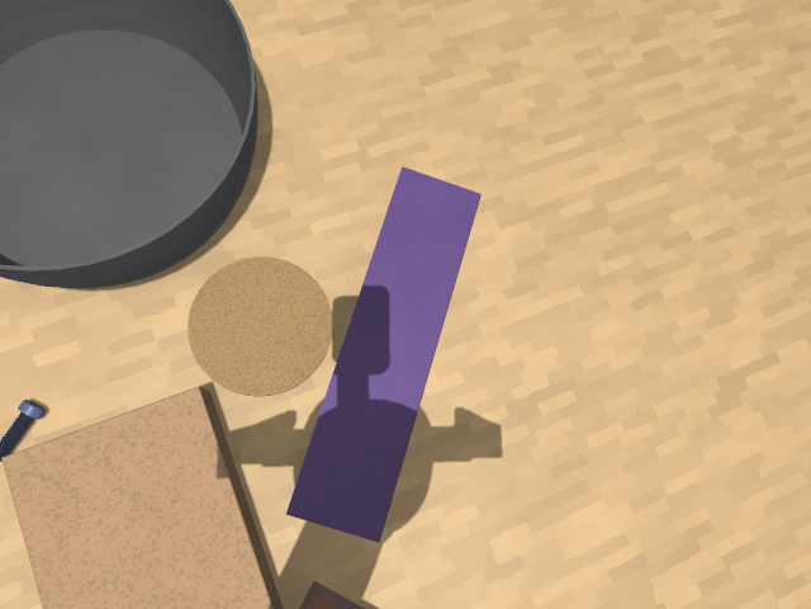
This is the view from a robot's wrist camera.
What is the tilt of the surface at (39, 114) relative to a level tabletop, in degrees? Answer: roughly 0 degrees
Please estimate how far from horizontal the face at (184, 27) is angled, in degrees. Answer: roughly 75 degrees
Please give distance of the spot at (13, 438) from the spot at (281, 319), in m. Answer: roughly 0.187 meters
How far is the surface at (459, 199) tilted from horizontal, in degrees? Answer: roughly 0 degrees
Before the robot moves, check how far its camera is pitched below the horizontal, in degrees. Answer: roughly 75 degrees
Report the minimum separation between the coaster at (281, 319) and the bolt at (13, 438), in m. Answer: roughly 0.099 meters
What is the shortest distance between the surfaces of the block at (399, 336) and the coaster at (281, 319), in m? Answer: roughly 0.010 meters
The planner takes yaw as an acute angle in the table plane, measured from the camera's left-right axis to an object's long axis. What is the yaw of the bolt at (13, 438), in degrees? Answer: roughly 61 degrees
